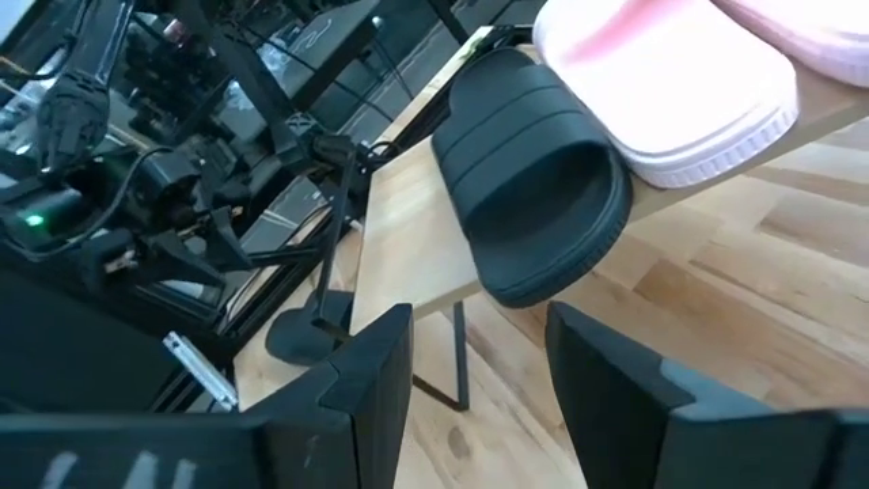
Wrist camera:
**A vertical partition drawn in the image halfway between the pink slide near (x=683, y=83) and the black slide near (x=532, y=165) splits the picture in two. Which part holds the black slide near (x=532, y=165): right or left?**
left

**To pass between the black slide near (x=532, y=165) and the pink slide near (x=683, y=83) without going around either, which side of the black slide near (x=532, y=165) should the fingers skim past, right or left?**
right

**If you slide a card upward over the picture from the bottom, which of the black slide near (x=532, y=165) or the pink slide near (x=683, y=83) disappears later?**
the pink slide

